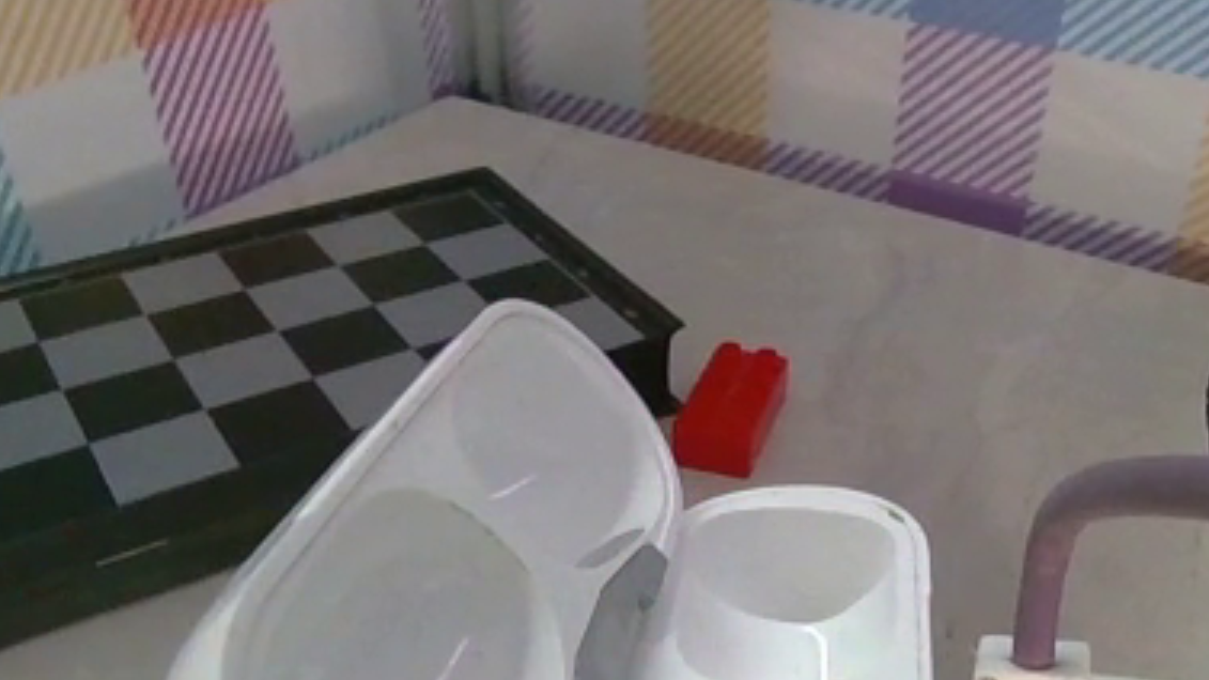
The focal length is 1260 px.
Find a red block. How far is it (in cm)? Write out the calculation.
Position in the image: (735, 405)
Opposite edges: (690, 391), (772, 427)
Size in pixels = √((772 - 690)² + (427 - 391)²) = 90 px
Real size ≈ 3.6 cm
Depth = focal length · real size / size in pixels = 1260 · 3.6 / 90 = 50.4 cm
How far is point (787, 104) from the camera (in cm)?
79.0
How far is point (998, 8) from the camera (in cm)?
69.7
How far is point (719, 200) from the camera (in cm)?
70.0
